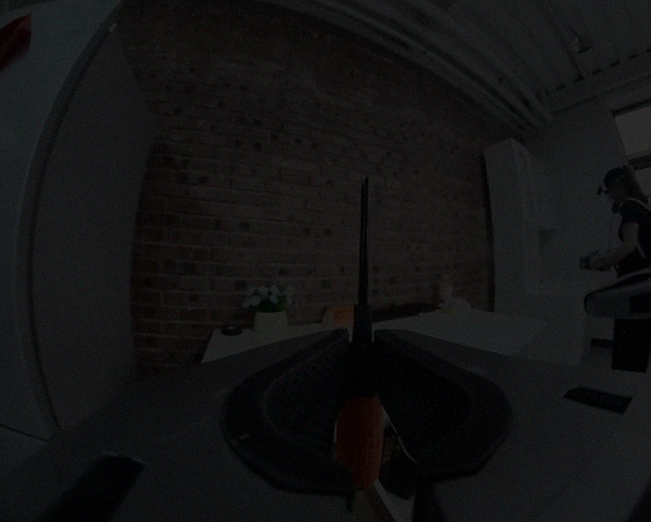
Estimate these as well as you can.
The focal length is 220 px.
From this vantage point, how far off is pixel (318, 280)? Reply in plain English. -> Pixel (318, 280) has a depth from the camera of 0.987m.
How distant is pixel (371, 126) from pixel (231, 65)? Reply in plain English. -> The estimated distance from pixel (371, 126) to pixel (231, 65) is 0.804m.
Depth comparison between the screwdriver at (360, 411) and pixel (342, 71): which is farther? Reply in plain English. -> Of the screwdriver at (360, 411) and pixel (342, 71), the more remote from the camera is pixel (342, 71).
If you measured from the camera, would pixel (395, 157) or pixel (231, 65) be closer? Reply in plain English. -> Comparing pixel (395, 157) with pixel (231, 65), the nearer to the camera is pixel (231, 65).
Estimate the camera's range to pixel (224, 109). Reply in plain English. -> Judging by eye, pixel (224, 109) is 0.804m from the camera.
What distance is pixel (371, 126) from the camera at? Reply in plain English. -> Looking through the camera, pixel (371, 126) is about 1.057m away.
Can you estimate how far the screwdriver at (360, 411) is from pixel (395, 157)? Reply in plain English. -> The distance separating pixel (395, 157) and the screwdriver at (360, 411) is roughly 1.264m.
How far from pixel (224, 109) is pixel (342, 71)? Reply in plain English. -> The distance separating pixel (342, 71) and pixel (224, 109) is roughly 0.715m.
